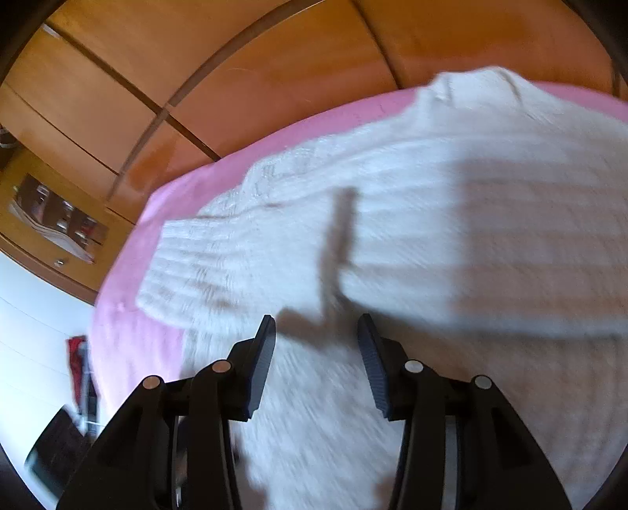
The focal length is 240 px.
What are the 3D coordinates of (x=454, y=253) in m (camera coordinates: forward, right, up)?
(0.094, 0.061, 0.004)

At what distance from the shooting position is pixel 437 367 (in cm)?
8.3

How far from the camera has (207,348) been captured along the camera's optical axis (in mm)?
154

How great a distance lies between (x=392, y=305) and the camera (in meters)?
0.101

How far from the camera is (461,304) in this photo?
0.084m

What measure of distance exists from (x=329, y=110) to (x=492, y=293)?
0.956 ft

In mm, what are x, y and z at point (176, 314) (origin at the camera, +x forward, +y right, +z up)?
(188, -123, -47)

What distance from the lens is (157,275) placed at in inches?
9.35

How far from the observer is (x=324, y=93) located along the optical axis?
0.268 metres

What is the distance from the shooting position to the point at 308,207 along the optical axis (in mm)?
156

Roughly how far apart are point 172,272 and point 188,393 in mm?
195

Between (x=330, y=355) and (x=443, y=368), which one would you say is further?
(x=330, y=355)

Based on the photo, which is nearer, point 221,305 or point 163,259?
point 221,305

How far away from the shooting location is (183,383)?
0.221 ft

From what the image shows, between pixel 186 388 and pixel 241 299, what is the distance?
9.3 cm

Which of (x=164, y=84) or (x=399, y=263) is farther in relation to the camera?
(x=164, y=84)

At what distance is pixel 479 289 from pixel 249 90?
1.182 ft
